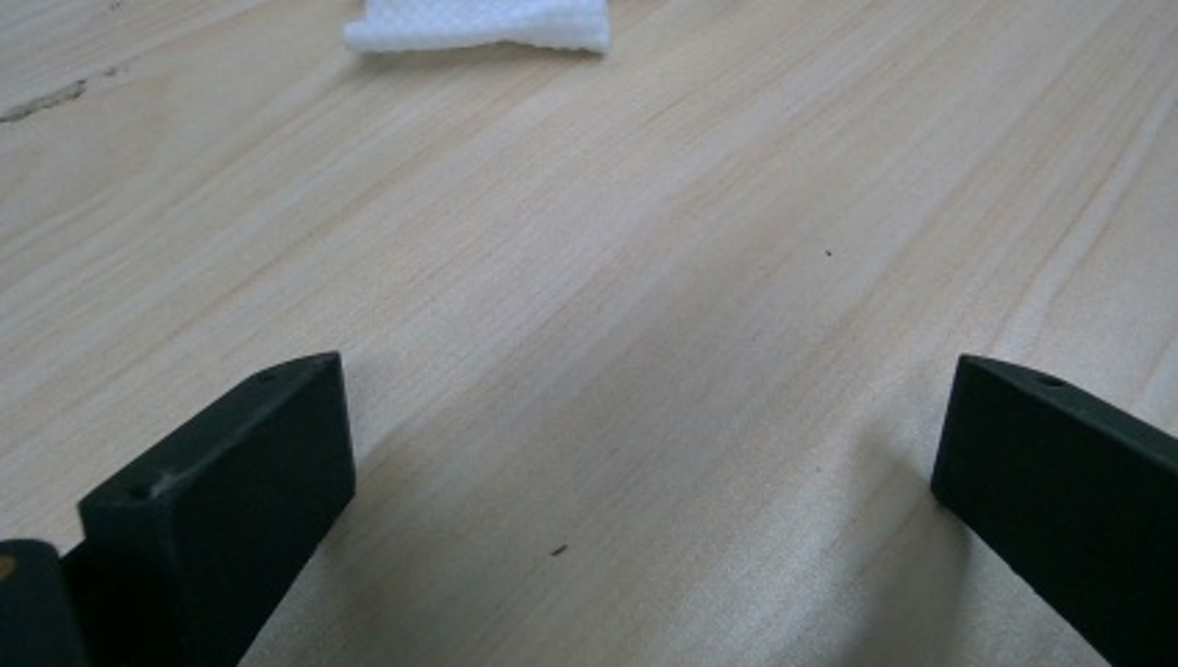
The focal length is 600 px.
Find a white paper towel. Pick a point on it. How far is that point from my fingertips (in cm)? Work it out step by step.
Where the fingertips would meet: at (643, 368), depth ~ 11.2 cm
White paper towel: at (379, 31), depth ~ 13.0 cm
Forward = object depth - fingertip depth = 13.0 - 11.2 = 1.8 cm
Right of the fingertips ~ -5.6 cm
Down from the fingertips ~ -7.2 cm
Total distance = sqrt(forward**2 + right**2 + down**2) = sqrt(1.8**2 + (-5.6)**2 + (-7.2)**2) = 9.3 cm
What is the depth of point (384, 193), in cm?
12.4
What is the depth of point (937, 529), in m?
0.09
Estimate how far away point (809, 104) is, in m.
0.14
